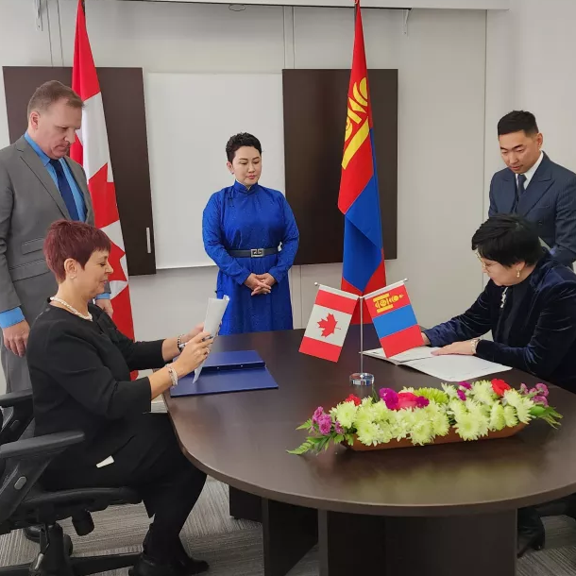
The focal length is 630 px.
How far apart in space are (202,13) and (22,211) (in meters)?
2.20

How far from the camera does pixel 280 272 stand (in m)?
3.61

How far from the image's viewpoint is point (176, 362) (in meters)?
1.99

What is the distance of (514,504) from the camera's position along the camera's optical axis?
128 cm

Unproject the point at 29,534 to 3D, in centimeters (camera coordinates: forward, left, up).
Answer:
(267, 108, -103)

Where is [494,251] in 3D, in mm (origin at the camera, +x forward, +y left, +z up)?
(2178, -709, 125)

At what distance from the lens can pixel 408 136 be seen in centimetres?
463

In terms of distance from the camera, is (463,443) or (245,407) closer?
(463,443)

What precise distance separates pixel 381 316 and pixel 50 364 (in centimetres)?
105

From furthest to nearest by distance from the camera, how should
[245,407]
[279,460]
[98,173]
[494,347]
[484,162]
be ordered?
[484,162] > [98,173] > [494,347] > [245,407] > [279,460]

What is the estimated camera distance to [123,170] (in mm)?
4113

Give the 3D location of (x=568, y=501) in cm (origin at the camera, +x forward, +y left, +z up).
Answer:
(242, -107, -81)

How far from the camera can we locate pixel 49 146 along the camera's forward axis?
8.74 ft

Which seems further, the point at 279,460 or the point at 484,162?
the point at 484,162

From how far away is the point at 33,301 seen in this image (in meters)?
2.65

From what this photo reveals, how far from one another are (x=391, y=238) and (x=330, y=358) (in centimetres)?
264

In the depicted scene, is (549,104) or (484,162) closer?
(549,104)

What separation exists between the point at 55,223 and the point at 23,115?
2220 millimetres

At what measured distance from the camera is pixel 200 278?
14.6 ft

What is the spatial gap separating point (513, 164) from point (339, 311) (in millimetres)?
1516

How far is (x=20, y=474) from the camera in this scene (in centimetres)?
178

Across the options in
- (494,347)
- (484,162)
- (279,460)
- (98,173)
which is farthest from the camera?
(484,162)

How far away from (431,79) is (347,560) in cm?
377
